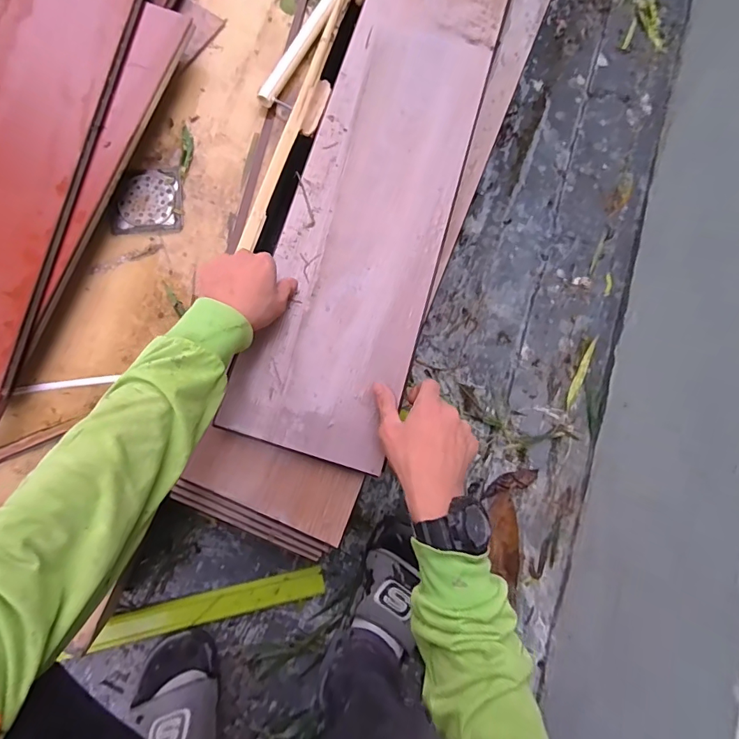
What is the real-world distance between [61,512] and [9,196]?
18.50 inches

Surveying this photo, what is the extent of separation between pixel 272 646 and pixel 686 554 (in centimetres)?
50.5

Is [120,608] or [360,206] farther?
[120,608]

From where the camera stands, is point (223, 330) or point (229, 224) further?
point (229, 224)

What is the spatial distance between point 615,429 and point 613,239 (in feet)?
1.032

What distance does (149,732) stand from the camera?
53.5 centimetres

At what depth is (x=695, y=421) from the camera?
1.788ft

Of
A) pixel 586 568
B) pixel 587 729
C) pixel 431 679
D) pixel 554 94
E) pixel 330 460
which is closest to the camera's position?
pixel 431 679

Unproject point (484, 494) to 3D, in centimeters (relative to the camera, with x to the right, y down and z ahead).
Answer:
(16.0, 17.3, 65.9)

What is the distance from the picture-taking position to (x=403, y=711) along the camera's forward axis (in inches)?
15.26

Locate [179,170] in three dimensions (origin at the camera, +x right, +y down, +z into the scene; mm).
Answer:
(-287, -300, 588)

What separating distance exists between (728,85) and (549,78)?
254 millimetres

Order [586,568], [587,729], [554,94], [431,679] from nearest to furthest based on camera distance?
1. [431,679]
2. [587,729]
3. [586,568]
4. [554,94]

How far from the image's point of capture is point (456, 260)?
692mm

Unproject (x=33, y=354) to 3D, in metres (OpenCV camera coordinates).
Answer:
(-0.450, -0.021, 0.532)

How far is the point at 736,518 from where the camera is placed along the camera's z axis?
0.466 m

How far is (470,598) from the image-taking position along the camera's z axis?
0.389 meters

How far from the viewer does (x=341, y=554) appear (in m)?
0.629

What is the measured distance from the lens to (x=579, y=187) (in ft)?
2.410

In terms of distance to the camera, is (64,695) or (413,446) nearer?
(64,695)

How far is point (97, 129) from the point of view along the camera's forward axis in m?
0.521

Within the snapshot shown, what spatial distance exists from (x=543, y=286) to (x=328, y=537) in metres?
0.501

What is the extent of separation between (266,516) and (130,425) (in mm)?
230
